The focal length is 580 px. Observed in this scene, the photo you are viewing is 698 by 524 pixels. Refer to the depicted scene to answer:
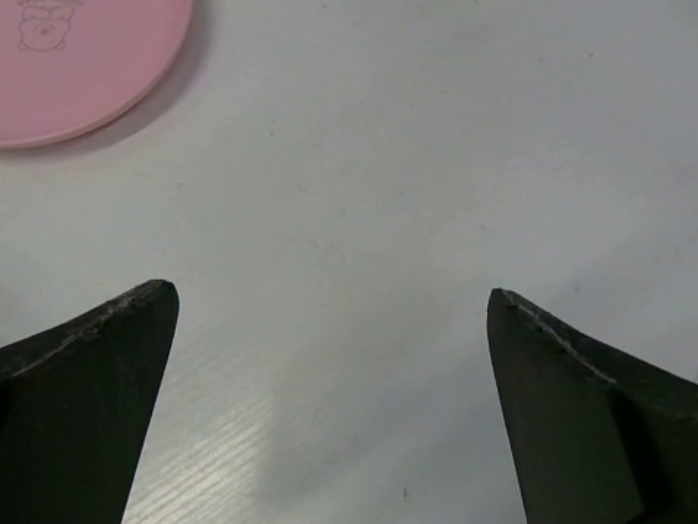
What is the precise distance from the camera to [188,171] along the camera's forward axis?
0.339m

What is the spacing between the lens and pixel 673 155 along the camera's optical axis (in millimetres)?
352

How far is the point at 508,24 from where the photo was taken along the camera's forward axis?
379 millimetres

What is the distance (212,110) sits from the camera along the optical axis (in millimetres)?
352

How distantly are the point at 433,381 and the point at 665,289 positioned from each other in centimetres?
14.4

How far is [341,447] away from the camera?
0.295 m

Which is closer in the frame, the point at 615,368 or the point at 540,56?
the point at 615,368

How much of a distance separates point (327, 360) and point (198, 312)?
7.5cm

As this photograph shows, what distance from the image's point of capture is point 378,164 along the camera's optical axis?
13.54 inches

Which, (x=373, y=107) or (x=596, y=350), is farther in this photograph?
(x=373, y=107)

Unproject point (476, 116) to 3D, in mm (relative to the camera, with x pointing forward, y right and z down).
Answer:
(356, 80, -92)

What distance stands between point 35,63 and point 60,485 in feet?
1.108

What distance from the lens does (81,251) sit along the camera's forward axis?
322 mm

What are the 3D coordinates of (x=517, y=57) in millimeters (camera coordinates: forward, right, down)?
(371, 111, -135)

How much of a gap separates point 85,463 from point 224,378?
7.95 inches

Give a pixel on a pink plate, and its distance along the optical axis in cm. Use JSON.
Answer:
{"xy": [29, 12], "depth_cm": 36.4}

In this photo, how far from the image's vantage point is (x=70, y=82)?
34.9 centimetres

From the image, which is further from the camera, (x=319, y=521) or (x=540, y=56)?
(x=540, y=56)
